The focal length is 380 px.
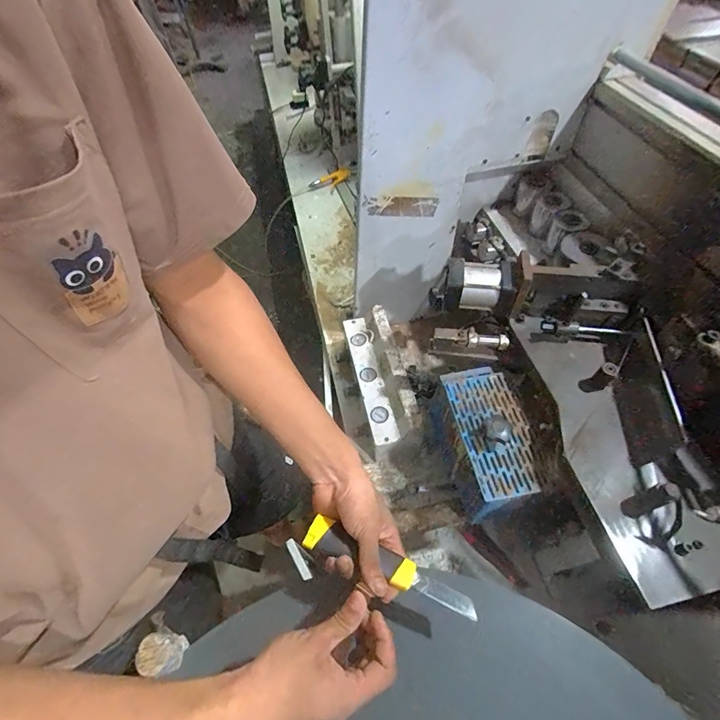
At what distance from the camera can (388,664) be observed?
1.149 feet

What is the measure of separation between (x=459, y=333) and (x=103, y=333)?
1.901 feet

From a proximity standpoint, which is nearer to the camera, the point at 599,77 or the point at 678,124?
the point at 678,124

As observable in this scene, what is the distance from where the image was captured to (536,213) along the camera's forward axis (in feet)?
2.80

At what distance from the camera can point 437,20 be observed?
22.44 inches

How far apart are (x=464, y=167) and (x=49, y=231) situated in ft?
2.60

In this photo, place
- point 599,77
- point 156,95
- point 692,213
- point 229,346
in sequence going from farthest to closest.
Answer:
1. point 599,77
2. point 692,213
3. point 229,346
4. point 156,95

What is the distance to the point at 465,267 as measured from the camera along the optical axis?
70.2cm

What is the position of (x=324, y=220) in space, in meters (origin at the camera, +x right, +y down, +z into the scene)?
(-0.140, -0.552, 1.505)

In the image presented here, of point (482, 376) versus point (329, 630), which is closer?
point (329, 630)

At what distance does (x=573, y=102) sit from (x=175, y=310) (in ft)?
2.62

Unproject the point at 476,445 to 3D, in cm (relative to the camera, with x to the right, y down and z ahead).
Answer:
(19.6, 14.5, 64.0)

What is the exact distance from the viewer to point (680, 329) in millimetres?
554

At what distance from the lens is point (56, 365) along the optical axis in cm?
22.7

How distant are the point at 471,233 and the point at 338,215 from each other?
2.409ft

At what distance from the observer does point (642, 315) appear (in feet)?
1.99

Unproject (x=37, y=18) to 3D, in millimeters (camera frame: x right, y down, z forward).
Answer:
(-159, -169, 188)

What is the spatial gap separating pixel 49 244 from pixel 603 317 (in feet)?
2.40

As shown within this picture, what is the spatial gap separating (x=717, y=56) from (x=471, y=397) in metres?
2.22

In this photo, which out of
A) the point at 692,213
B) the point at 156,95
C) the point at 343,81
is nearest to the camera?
the point at 156,95

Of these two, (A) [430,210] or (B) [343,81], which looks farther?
(B) [343,81]

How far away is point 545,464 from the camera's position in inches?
24.37

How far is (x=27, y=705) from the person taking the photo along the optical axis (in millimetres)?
269
